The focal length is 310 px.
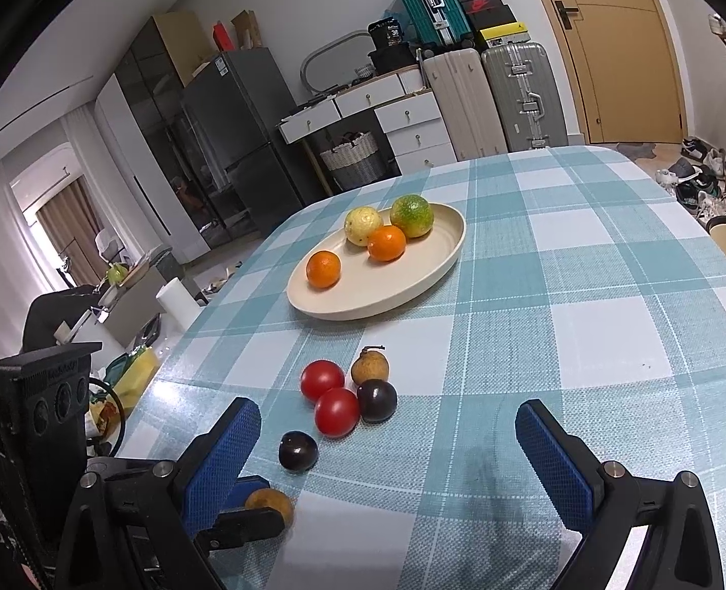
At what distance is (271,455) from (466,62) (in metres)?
1.800

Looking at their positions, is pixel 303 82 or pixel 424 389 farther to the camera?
pixel 303 82

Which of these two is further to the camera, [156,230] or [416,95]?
[156,230]

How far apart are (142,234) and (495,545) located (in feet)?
13.037

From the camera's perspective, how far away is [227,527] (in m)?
0.109

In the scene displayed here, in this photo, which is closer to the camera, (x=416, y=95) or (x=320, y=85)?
(x=416, y=95)

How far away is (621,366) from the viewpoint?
137 millimetres

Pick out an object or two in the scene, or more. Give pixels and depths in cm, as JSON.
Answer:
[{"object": "table", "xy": [602, 291], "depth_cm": 18.6}]

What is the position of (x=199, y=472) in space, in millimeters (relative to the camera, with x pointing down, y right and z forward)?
(45, -44, 64)

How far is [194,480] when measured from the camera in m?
0.061

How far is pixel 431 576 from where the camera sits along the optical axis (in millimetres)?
100

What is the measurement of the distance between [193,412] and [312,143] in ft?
7.004

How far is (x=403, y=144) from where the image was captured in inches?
66.96

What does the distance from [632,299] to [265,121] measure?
88.38 inches

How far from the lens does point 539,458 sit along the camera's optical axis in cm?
7.8

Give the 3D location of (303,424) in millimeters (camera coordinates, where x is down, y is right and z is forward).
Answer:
(94, -45, 214)

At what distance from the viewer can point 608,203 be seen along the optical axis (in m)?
0.264

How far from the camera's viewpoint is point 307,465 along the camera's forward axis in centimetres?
17.3
